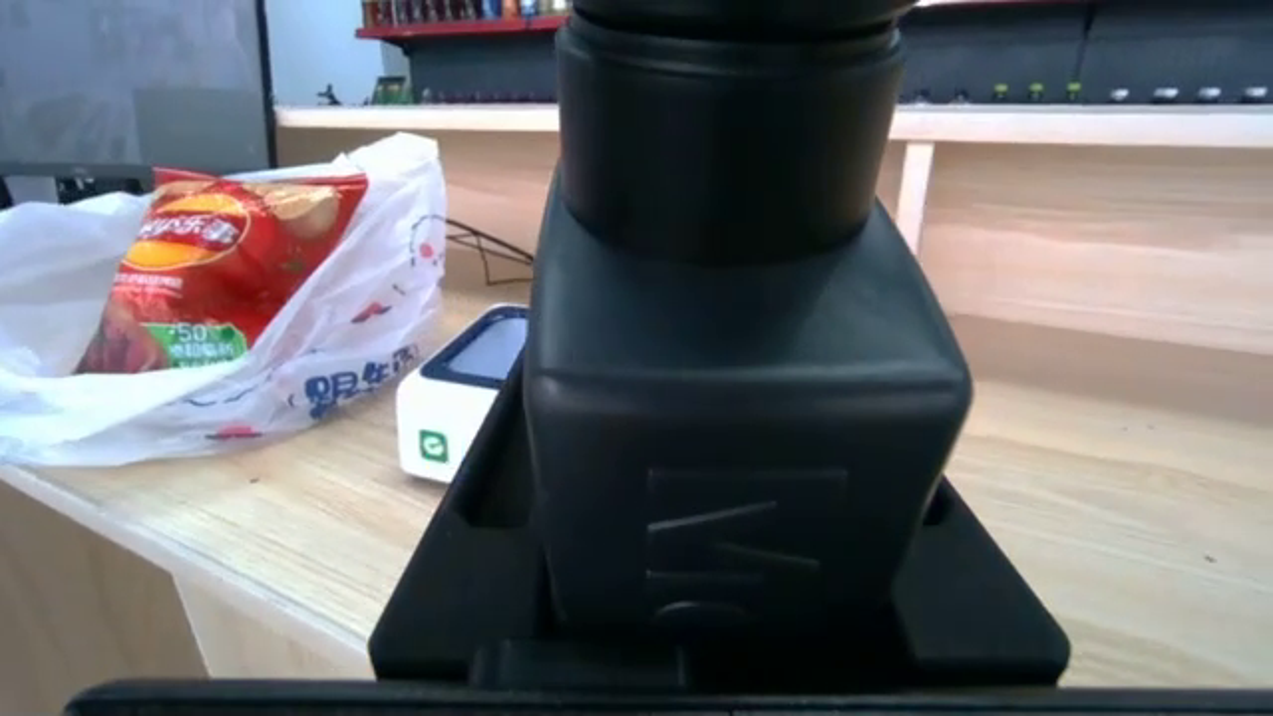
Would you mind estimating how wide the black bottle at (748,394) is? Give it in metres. About 0.038 metres.
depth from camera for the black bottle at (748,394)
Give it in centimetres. Estimated at 5.5 centimetres.
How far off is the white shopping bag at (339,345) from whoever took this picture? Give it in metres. Close to 0.423 metres.
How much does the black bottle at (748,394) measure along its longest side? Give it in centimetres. 6.0 centimetres end to end.
